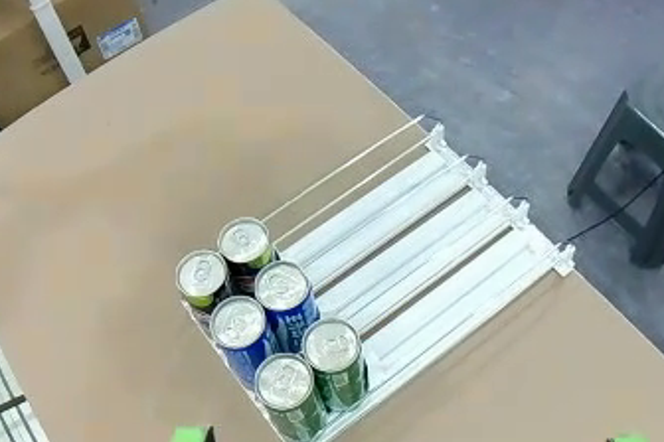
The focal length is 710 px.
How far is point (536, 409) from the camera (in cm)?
73.1
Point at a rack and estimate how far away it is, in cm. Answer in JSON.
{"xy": [412, 257], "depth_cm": 81.8}
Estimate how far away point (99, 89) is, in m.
0.96
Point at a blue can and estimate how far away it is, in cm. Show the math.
Position in the image: (242, 330)
Endpoints: (223, 301), (260, 362)
Apparent size = √((260 − 223)² + (362 − 301)²) = 71 px
Actual size ≈ 6.5 cm
Distance = focal length × actual size / apparent size = 710 × 6.5 / 71 = 65.0 cm
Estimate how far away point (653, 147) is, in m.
1.55
